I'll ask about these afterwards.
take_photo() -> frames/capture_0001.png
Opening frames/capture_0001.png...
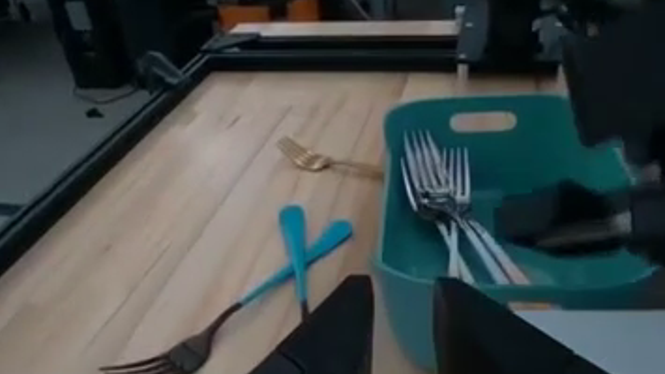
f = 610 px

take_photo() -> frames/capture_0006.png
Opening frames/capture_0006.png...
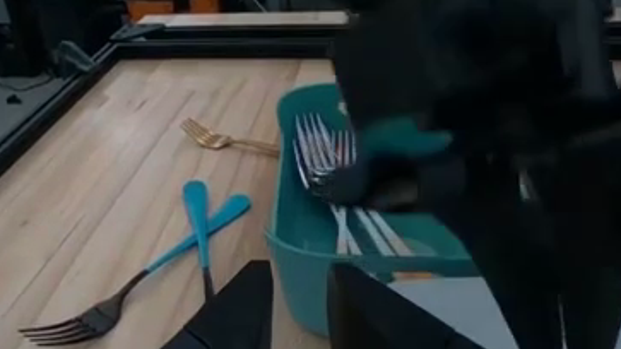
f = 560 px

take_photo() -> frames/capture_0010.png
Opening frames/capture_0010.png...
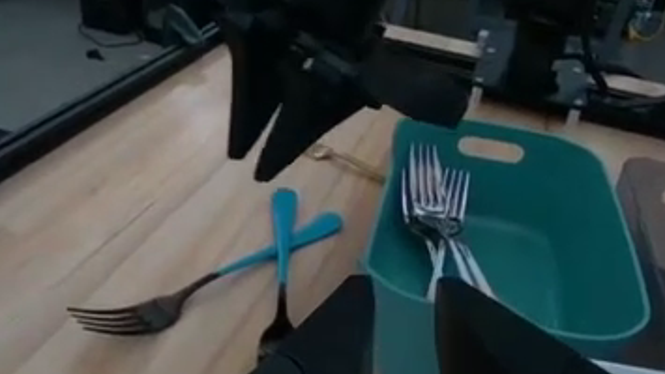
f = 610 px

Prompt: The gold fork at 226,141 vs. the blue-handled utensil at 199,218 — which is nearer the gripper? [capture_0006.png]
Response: the blue-handled utensil

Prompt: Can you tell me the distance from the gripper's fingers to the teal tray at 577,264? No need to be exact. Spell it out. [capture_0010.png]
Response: thirty-three centimetres

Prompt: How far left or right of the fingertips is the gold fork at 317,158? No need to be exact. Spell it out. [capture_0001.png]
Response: five centimetres to the left

